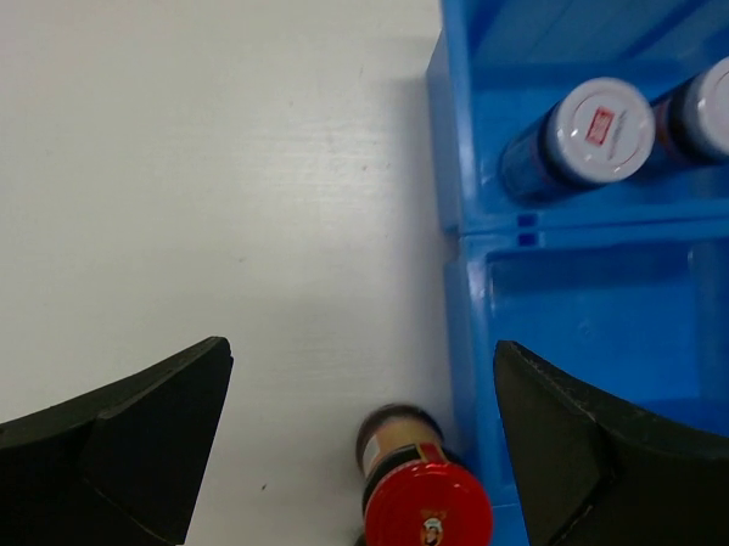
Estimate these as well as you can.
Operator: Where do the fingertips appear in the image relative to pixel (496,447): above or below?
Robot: Above.
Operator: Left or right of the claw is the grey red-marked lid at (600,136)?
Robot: Right!
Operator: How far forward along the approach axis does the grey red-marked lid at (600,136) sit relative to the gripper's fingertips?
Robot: Approx. 6.7 inches.
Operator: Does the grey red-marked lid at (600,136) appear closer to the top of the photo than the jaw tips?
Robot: Yes.
